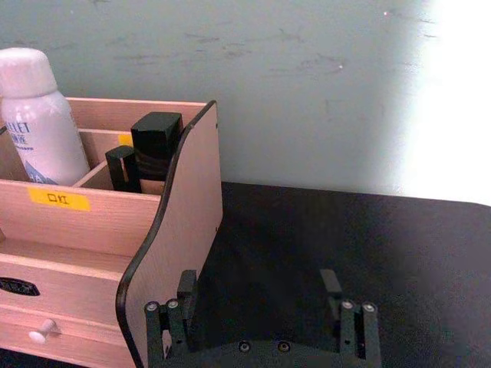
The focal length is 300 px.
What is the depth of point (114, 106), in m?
0.300
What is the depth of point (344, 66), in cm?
33.0
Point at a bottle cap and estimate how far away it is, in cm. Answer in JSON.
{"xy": [26, 74], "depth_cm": 19.8}
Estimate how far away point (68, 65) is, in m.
0.390
